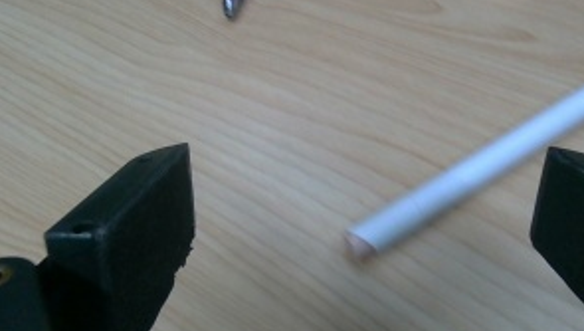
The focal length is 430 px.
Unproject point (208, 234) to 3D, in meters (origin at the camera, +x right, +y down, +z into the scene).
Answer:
(-0.031, 0.026, 0.168)

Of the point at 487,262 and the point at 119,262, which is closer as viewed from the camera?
the point at 119,262

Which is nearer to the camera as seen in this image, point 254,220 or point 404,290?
point 404,290

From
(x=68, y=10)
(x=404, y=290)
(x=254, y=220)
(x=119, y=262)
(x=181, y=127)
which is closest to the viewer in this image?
(x=119, y=262)

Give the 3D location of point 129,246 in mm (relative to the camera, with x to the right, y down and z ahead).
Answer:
(-26, 13, 71)

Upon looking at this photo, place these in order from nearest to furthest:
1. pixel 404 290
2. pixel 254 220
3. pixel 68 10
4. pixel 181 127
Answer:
pixel 404 290 < pixel 254 220 < pixel 181 127 < pixel 68 10

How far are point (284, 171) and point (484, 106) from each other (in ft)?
0.31

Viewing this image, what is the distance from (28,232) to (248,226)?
87 millimetres

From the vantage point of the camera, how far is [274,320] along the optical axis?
14.8 cm

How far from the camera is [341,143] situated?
18.5 cm

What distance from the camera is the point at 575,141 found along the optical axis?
17.4cm

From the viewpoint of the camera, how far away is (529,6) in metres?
0.22

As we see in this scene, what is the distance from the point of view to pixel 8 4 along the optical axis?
26.3 centimetres

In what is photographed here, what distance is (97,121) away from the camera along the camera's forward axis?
0.20 metres

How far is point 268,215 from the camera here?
0.17 m

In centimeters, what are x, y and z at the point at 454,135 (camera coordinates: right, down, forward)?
(7.0, -1.3, 18.1)

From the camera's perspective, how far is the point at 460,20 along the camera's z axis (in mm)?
220

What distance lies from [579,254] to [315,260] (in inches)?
3.68

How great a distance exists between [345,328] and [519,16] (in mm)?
184

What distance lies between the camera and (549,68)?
7.75 inches

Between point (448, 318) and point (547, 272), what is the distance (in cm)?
4.0

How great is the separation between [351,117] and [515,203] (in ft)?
0.25

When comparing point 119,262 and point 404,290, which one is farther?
point 404,290
